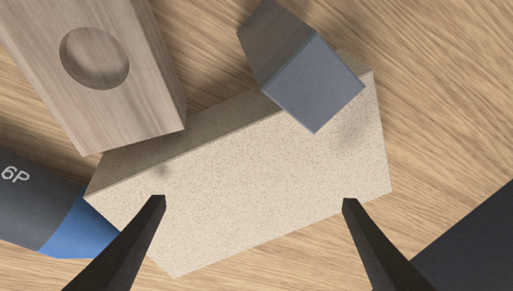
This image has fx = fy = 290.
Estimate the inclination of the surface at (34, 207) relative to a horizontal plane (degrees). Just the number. 46
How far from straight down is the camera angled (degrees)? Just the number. 35
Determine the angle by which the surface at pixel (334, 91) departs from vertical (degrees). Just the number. 90
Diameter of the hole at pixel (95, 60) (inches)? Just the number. 1.1
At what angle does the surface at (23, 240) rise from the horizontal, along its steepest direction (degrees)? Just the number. 5
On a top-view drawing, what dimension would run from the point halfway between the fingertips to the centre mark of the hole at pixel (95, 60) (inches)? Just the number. 3.7
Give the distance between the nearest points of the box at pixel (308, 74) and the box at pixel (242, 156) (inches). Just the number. 0.3
